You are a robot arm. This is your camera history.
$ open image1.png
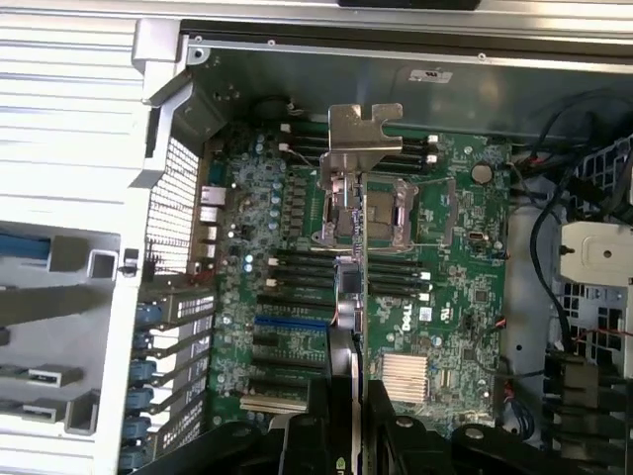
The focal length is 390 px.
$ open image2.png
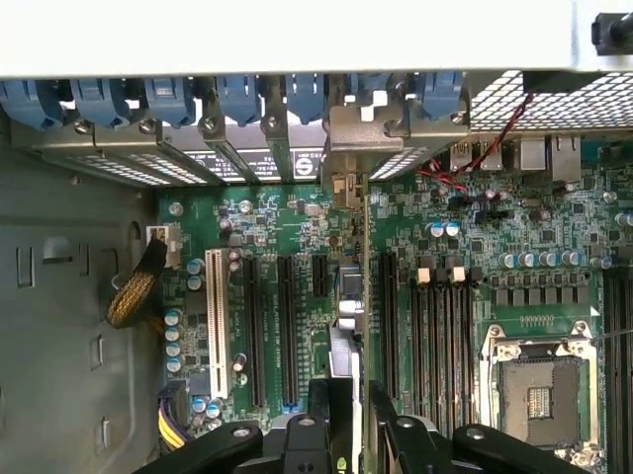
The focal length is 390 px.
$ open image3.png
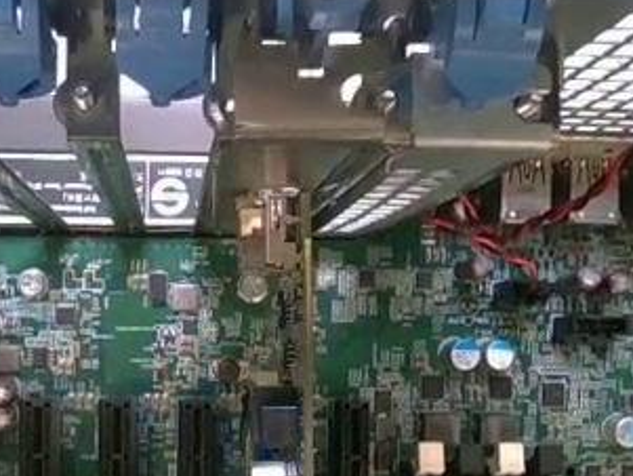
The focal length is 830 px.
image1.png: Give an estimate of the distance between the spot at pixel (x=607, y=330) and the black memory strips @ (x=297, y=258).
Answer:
Approx. 0.270 m
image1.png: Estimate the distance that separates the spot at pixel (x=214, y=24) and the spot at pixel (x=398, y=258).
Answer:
Approx. 0.255 m
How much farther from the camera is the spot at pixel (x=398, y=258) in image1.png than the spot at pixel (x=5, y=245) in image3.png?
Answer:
0.173 m
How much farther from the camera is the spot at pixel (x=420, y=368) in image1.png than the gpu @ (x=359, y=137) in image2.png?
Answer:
0.248 m
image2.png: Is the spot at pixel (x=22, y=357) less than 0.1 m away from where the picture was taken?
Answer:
No
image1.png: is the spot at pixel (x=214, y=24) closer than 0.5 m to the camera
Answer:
Yes
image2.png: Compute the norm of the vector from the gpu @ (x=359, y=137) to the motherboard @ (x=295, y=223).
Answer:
Approx. 0.118 m
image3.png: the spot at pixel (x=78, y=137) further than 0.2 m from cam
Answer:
No
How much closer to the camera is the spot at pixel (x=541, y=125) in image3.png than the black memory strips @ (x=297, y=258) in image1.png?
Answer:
0.272 m
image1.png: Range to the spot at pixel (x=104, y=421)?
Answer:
Approx. 0.243 m
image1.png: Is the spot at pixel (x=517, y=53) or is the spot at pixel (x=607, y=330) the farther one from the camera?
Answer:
The spot at pixel (x=607, y=330)
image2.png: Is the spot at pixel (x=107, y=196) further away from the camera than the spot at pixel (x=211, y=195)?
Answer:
No
